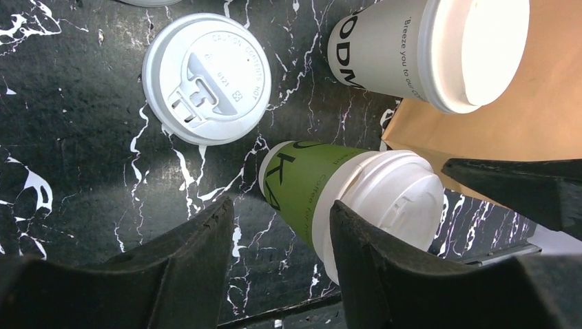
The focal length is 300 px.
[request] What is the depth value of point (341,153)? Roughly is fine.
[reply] 7in
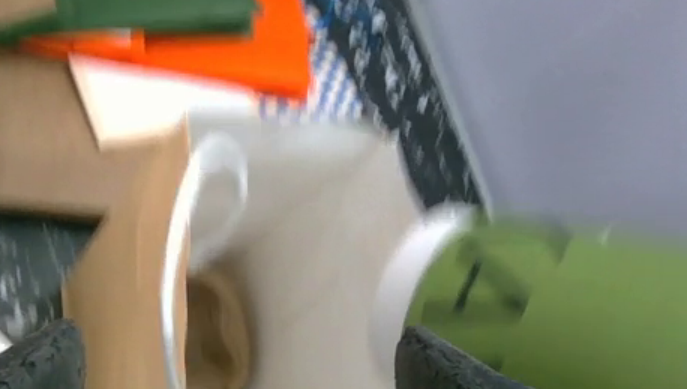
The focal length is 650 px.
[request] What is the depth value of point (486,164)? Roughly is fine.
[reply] 33in
